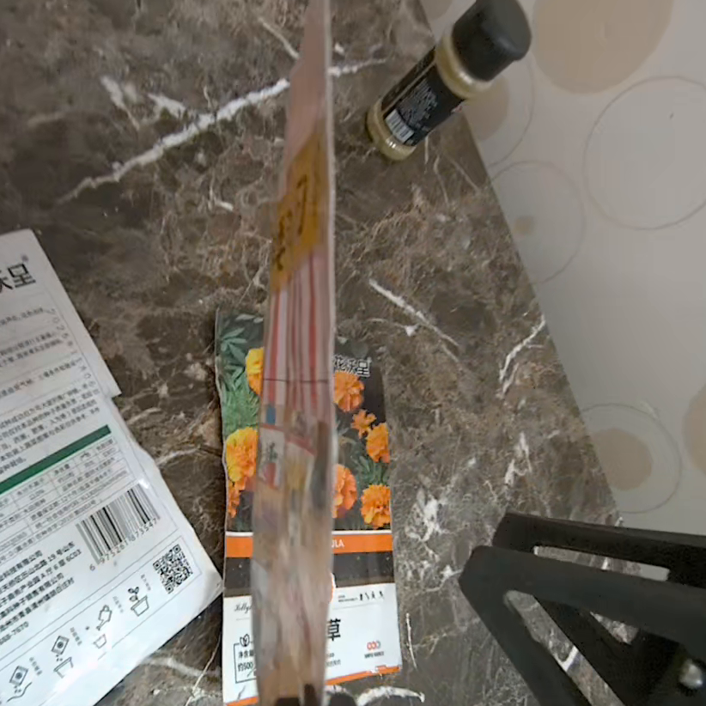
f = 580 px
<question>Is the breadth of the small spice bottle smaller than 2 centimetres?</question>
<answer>No</answer>
